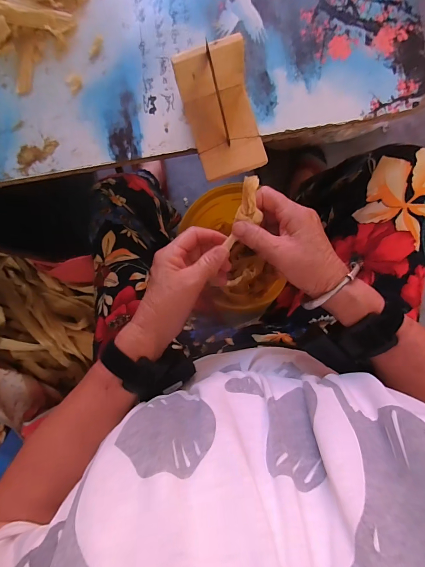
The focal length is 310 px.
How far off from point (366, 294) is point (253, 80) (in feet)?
0.942

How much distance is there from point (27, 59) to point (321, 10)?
0.374 metres

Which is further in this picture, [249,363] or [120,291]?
[120,291]

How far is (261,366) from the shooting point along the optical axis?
36.0cm

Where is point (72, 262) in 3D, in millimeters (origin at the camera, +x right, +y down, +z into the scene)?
(-297, -45, 661)

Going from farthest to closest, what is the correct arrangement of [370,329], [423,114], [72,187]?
[423,114] > [72,187] > [370,329]

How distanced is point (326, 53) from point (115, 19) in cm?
26.7

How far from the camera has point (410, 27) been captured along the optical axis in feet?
1.217

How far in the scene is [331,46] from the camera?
376 millimetres

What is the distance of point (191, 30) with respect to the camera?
391 mm

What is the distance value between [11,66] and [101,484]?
19.33 inches

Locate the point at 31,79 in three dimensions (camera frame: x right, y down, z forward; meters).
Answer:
(-0.231, -0.260, 0.397)

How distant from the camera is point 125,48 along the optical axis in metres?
0.388

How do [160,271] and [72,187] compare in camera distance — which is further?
[72,187]

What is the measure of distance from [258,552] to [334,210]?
1.430ft

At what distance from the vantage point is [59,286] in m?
0.674

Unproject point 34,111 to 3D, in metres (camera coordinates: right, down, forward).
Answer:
(-0.227, -0.219, 0.395)

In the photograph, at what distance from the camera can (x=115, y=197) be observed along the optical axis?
0.440 meters

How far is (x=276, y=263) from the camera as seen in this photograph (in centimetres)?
30.4

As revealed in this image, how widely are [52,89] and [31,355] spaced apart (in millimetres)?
509

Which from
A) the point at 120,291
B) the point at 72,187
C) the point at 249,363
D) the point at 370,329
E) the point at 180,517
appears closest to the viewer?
the point at 180,517

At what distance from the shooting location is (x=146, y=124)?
38.2 cm

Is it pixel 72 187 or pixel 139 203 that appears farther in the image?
pixel 72 187
